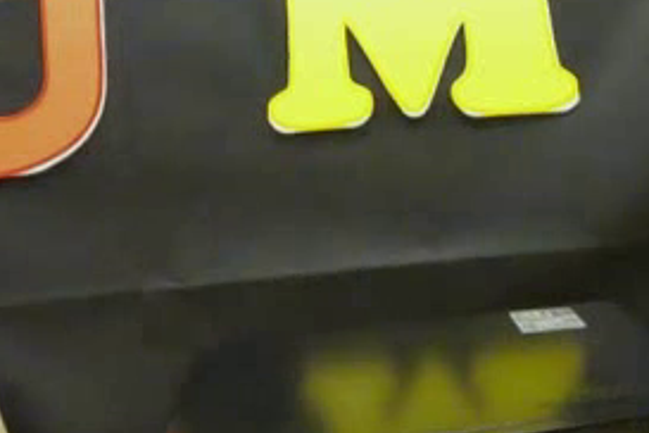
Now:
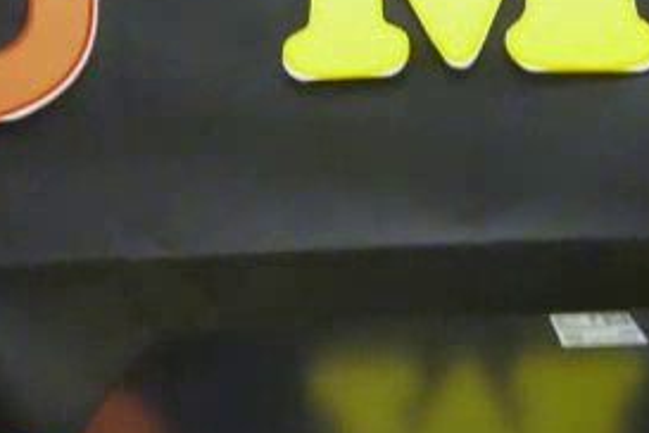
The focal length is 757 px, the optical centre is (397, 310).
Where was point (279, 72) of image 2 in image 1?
[265, 127]
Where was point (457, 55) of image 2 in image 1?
[412, 107]
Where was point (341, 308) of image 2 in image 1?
[325, 321]
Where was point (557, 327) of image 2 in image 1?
[513, 319]
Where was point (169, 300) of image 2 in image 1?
[179, 326]
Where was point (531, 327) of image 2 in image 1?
[486, 324]
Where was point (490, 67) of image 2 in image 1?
[440, 115]
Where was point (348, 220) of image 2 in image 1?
[329, 249]
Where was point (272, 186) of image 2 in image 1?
[263, 224]
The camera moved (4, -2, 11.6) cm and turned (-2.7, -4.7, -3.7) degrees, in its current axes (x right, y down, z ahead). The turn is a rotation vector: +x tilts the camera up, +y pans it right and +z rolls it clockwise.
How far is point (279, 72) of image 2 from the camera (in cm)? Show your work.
Same point in image 1: (265, 127)
Lens distortion: too large to triangulate
Depth ≈ 57.8 cm
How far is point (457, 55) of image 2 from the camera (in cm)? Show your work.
Same point in image 1: (412, 107)
Lens distortion: too large to triangulate
Depth ≈ 58.3 cm
